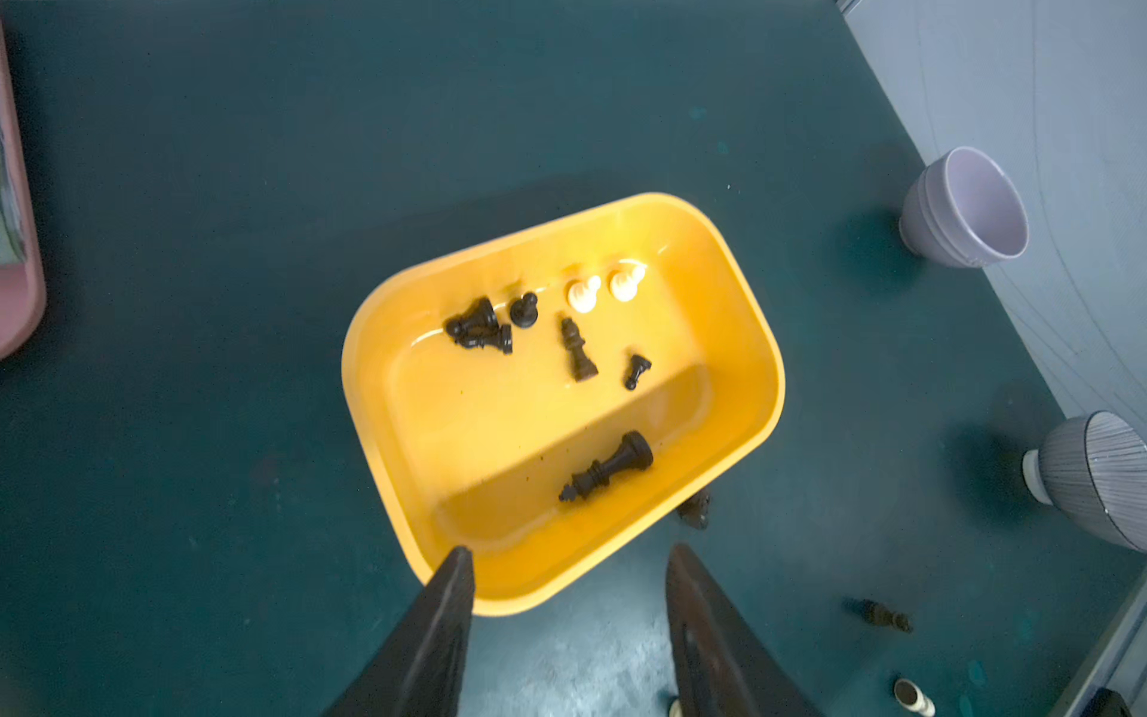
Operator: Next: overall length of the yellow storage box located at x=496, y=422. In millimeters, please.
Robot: About 239 millimeters
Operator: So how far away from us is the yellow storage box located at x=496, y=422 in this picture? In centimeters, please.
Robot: About 25.6 centimeters
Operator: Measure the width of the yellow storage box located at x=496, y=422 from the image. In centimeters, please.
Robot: About 16.3 centimeters
